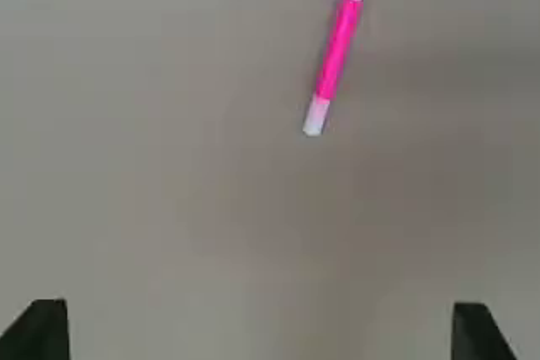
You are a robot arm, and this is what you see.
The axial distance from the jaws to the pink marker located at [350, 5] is 40.9 centimeters.
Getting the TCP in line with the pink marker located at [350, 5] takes 4.5 centimeters right and 7.9 centimeters up.
